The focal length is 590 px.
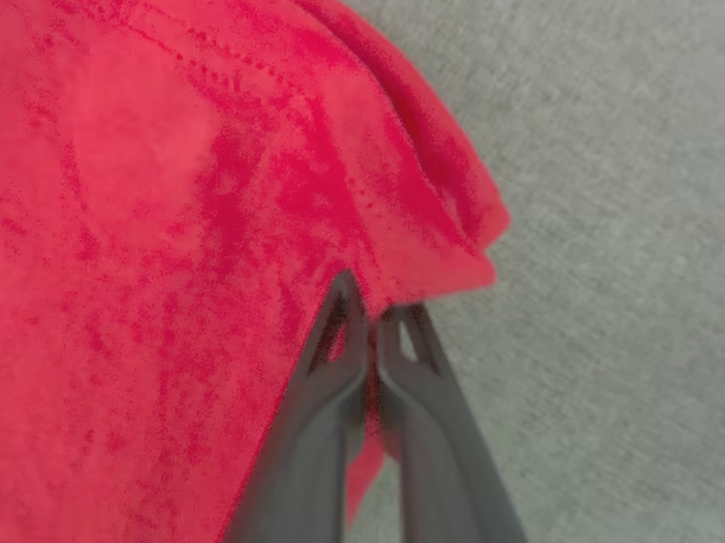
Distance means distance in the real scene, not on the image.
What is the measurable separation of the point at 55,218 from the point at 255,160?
51mm

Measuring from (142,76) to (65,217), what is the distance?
4.0 centimetres

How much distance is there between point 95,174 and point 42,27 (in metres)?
0.038

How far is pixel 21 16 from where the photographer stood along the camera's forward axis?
0.137 meters

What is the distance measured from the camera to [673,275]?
0.445 feet

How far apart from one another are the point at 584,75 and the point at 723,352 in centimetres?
7.5

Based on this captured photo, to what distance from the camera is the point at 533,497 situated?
13.5 cm

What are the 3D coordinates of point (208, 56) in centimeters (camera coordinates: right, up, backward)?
(-3.8, 5.3, -14.0)

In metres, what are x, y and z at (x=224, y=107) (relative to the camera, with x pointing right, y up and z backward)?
(-0.035, 0.041, -0.143)

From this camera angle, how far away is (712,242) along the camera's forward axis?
13.7 cm

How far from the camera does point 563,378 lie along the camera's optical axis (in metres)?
0.133

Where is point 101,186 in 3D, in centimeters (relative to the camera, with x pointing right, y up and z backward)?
(-6.6, 2.1, -14.4)

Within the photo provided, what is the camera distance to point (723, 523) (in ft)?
0.476

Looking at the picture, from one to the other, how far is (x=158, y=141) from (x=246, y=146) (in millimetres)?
22

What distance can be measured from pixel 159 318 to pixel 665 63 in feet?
0.447

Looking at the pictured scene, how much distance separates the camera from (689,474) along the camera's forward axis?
142 millimetres

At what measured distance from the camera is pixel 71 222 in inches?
5.59

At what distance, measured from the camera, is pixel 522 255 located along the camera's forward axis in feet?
0.431
